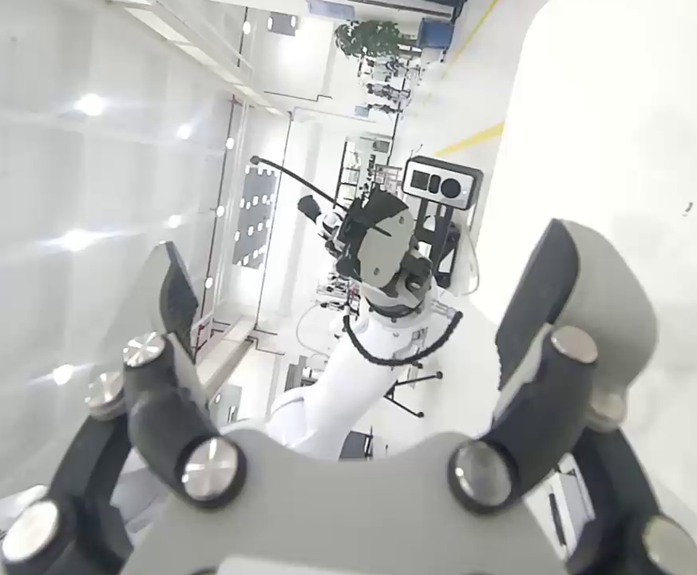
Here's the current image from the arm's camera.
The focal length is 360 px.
The depth of the spot at pixel <61, 298> is 5.2 meters.
Ranking the spot at pixel <24, 128> and the spot at pixel <313, 58> by depth, the farther comes out as the spot at pixel <313, 58>.
Along the camera's viewing axis, the spot at pixel <313, 339> is 7.7 meters out.
